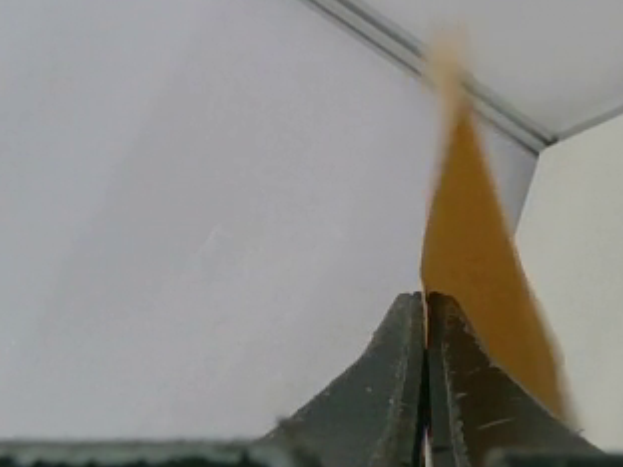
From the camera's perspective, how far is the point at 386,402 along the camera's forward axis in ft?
0.304

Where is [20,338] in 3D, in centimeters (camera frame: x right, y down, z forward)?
(-26.6, 9.7, 77.5)

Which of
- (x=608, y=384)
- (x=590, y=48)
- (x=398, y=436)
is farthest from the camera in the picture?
(x=590, y=48)

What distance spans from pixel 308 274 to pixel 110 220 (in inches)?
8.44

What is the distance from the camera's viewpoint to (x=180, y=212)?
84.9cm

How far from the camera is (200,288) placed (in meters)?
0.842

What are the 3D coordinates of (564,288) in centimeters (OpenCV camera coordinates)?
(26.8, 5.9, 80.3)

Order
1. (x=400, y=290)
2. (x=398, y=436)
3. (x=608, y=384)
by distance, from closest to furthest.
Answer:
(x=398, y=436), (x=608, y=384), (x=400, y=290)

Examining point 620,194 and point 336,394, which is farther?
point 620,194

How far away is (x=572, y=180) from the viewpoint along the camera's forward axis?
89.6 centimetres

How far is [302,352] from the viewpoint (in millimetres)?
866

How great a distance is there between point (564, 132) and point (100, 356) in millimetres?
611

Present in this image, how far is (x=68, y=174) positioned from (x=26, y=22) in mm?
160

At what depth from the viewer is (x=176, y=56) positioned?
87.7cm

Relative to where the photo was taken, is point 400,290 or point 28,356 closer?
point 28,356

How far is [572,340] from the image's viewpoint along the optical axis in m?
0.750

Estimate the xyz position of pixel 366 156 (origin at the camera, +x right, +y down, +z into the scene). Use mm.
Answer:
(67, -92, 937)

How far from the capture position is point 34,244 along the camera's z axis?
79.5 cm

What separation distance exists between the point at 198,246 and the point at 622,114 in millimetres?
497

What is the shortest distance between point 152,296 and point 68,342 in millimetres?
89

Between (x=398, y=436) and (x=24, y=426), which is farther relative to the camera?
(x=24, y=426)

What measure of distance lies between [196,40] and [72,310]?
31.9cm

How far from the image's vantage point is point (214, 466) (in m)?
0.036
